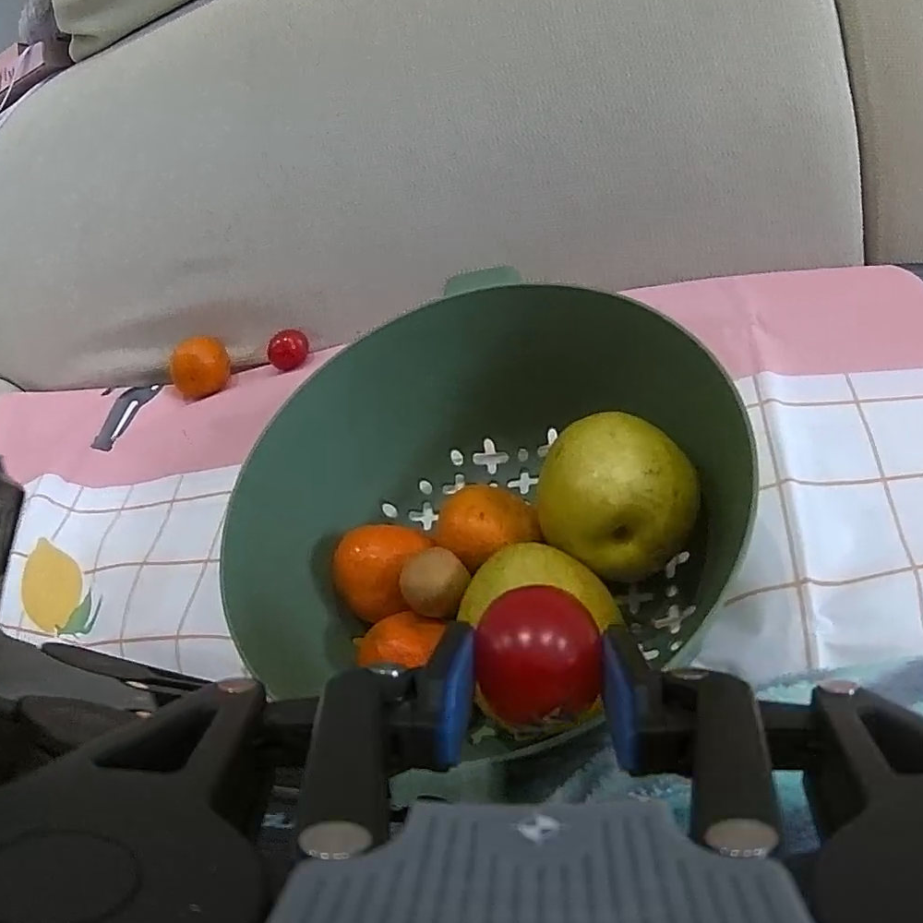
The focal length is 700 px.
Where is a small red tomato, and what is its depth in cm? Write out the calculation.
Position in the image: (537, 644)
Edges: (538, 585), (538, 727)
Size in pixels = 727 − 585 = 142 px
Physical size ≈ 2.9 cm
Depth = focal length × physical size ÷ size in pixels = 700 × 2.9 ÷ 142 = 14.3 cm
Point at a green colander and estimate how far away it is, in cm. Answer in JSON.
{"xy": [460, 390], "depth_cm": 31.5}
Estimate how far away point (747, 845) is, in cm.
5.6
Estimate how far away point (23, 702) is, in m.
0.128
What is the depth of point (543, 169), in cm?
39.1
